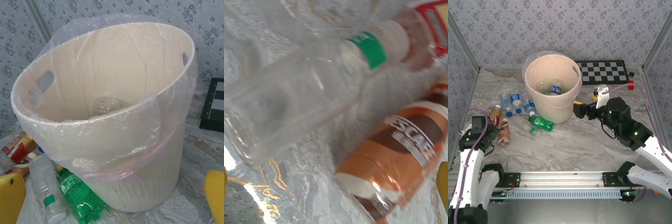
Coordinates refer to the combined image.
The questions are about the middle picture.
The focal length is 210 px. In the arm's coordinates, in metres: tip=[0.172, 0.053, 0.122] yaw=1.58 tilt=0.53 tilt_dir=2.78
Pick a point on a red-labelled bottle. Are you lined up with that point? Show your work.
Red-labelled bottle: pixel (446, 11)
Where the gripper would land: (306, 137)
Error right in the image ≈ 0.104 m
Error up in the image ≈ 0.103 m
Image right, in the arm's axes = (cos(yaw), sin(yaw)) = (cos(1.58), sin(1.58)) = (-0.009, 1.000)
Image up, in the arm's axes = (-sin(yaw), cos(yaw)) = (-1.000, -0.009)
Move = error right × image right + error up × image up = 0.104 × (-0.009, 1.000) + 0.103 × (-1.000, -0.009) = (-0.104, 0.103) m
Target = tip + move = (0.172, 0.053) + (-0.104, 0.103) = (0.068, 0.156) m
Length of the move = √((-0.104)² + 0.103²) = 0.146 m
Lined up (within 0.02 m)? 0.146 ≥ 0.02, so no
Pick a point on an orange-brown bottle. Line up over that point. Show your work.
Orange-brown bottle: pixel (403, 151)
Where the gripper would land: (306, 137)
Error right in the image ≈ 0.068 m
Error up in the image ≈ -0.006 m
Image right, in the arm's axes = (cos(yaw), sin(yaw)) = (cos(1.58), sin(1.58)) = (-0.009, 1.000)
Image up, in the arm's axes = (-sin(yaw), cos(yaw)) = (-1.000, -0.009)
Move = error right × image right + error up × image up = 0.068 × (-0.009, 1.000) + (-0.006) × (-1.000, -0.009) = (0.005, 0.068) m
Target = tip + move = (0.172, 0.053) + (0.005, 0.068) = (0.177, 0.121) m
Length of the move = √(0.005² + 0.068²) = 0.068 m
Already lined up (within 0.02 m)? 0.068 ≥ 0.02, so no
